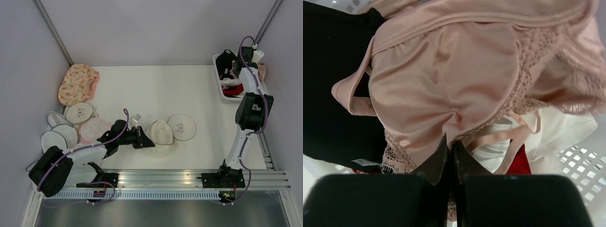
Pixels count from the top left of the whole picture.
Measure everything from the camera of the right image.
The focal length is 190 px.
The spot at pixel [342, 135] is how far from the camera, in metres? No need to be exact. Around 0.16 metres.
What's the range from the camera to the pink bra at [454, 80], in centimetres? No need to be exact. It's 13 centimetres away.
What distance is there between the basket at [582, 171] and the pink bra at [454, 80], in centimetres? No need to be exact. Around 17 centimetres, point to point.
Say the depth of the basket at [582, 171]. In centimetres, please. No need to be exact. It's 19 centimetres away.
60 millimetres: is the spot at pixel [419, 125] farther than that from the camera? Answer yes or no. yes
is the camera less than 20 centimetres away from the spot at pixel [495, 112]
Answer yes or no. yes
